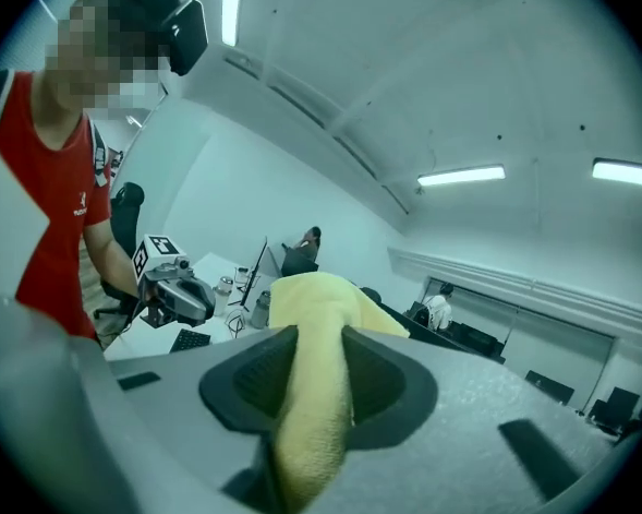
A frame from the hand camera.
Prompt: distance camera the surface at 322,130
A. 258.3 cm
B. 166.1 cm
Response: A

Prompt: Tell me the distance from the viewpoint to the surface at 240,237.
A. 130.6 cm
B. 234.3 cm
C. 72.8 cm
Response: B

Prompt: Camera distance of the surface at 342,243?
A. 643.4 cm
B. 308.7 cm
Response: B

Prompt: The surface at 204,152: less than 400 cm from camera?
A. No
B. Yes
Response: B

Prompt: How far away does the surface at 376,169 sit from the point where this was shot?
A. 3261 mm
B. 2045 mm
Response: A

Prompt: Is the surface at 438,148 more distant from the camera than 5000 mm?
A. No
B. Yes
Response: A

